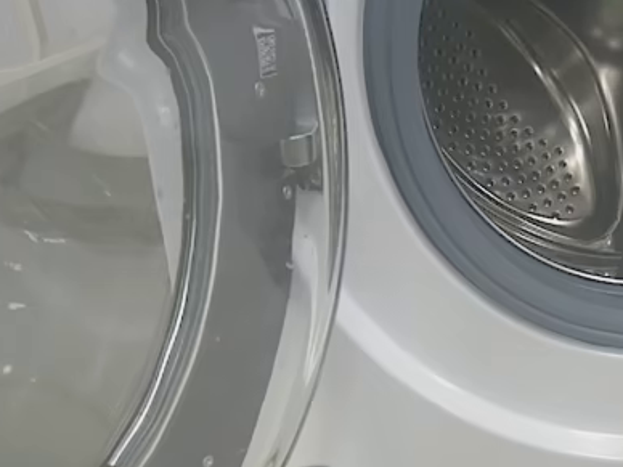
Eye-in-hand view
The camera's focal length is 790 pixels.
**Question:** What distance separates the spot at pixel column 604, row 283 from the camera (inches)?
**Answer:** around 19.2 in

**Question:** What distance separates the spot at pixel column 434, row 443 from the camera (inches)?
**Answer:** around 20.7 in

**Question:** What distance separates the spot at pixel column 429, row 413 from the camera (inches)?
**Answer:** around 20.3 in

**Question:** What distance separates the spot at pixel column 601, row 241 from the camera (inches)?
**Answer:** around 19.5 in

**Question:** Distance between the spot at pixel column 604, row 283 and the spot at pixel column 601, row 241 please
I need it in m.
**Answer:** around 0.028 m

